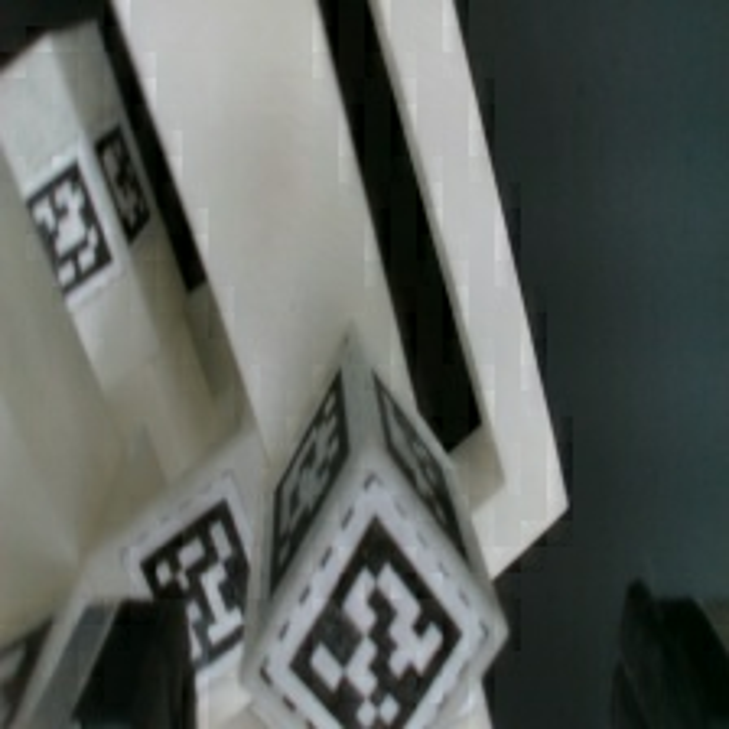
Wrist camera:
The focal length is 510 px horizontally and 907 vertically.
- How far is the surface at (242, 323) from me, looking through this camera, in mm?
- 98 millimeters
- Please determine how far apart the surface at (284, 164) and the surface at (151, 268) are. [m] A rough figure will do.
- 0.10 meters
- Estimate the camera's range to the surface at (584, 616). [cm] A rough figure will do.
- 26 centimeters
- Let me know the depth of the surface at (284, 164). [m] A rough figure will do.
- 0.09 meters
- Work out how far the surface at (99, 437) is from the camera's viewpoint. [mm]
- 123 millimeters
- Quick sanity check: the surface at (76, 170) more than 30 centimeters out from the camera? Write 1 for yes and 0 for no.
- 0
